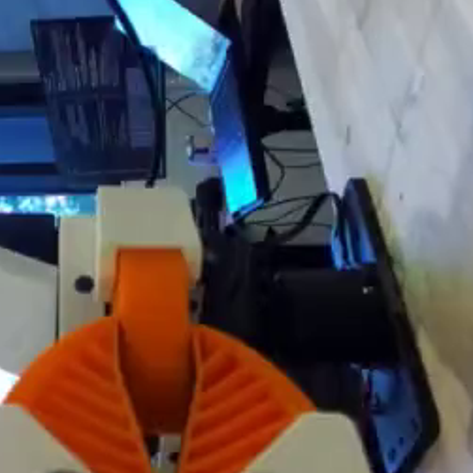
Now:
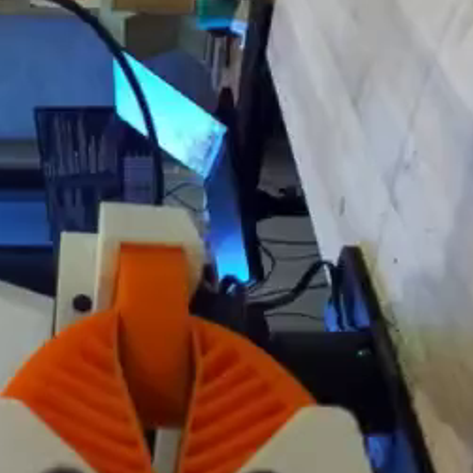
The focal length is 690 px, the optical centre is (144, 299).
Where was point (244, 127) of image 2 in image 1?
[248, 37]
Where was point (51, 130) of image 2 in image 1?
[49, 44]
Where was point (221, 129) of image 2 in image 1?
[224, 41]
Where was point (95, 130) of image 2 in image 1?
[94, 43]
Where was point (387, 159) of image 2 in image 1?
[394, 89]
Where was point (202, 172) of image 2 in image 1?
[206, 86]
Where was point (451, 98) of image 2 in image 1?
[460, 31]
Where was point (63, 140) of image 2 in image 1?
[62, 54]
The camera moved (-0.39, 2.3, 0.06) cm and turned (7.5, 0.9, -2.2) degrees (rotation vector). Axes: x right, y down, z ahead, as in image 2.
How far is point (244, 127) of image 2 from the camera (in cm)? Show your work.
Match in image 1: (248, 37)
Lens distortion: small
Corrected for the turn = (248, 37) rotated by (-7.5, -0.9, 2.2) degrees = (241, 140)
Parallax in y = 140 - 127 = 13 px
Pixels from centre = 140 - 299 = -159 px
Depth = (focal length × move down - pixels from centre × move ahead) / parallax = (690 × 2.3 - (-159) × 0.06) / 13 = (1587 - (-9.54)) / 13 = 1596.54 / 13 = 122.8 cm
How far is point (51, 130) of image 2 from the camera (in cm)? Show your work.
Match in image 1: (49, 44)
Lens distortion: small
Corrected for the turn = (49, 44) rotated by (-7.5, -0.9, 2.2) degrees = (50, 139)
Parallax in y = 139 - 130 = 9 px, too small to triangulate
Estimated depth ≈ 189.9 cm
